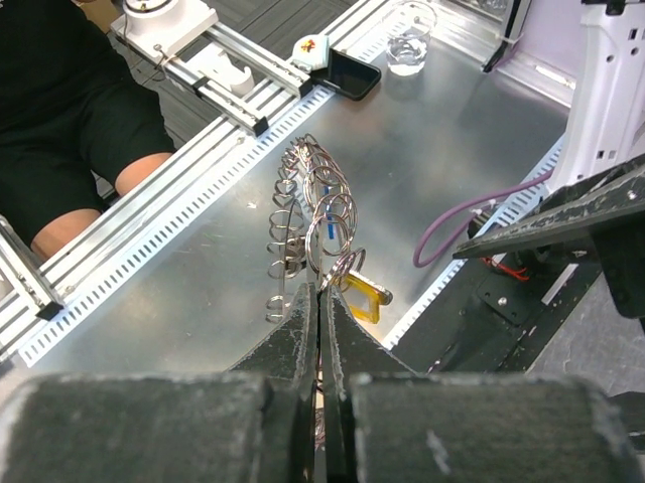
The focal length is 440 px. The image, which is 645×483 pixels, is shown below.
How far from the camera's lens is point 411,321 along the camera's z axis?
57.0 centimetres

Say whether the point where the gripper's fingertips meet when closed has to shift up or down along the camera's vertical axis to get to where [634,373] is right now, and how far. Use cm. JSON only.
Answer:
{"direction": "down", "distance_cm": 14.1}

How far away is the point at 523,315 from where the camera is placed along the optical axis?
0.553m

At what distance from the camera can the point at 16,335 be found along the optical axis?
630 millimetres

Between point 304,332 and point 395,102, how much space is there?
27.27 inches

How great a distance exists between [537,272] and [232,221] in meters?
0.439

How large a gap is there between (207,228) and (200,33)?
407 mm

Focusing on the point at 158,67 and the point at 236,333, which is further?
the point at 158,67

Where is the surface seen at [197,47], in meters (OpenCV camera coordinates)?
(-0.242, -0.374, 0.835)

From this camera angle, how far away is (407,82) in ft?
2.446

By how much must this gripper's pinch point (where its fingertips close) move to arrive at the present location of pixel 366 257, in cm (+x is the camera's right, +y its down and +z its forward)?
(6.3, 0.4, 46.7)

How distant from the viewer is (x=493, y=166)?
0.657m

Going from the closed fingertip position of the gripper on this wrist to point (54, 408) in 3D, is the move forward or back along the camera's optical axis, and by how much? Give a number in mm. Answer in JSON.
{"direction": "back", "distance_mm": 117}

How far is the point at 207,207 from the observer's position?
684 millimetres

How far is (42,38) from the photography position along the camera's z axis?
30.55 inches

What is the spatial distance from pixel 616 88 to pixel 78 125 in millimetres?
871

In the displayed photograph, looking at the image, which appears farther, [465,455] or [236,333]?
[236,333]

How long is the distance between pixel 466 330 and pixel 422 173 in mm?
246

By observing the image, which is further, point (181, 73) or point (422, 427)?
point (181, 73)

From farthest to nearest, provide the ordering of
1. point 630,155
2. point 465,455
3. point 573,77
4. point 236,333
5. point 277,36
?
point 277,36
point 573,77
point 236,333
point 630,155
point 465,455

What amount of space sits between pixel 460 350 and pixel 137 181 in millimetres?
605

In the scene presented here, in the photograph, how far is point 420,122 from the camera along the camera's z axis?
0.707 m

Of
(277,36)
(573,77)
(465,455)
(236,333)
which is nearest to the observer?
(465,455)

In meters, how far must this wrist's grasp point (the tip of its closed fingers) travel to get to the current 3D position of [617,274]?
0.126

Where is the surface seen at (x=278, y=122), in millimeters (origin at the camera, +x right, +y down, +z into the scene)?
(-75, -204, 741)

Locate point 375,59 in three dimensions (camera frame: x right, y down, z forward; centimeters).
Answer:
(9.4, -32.6, 77.5)

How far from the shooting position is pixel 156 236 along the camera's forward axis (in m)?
0.672
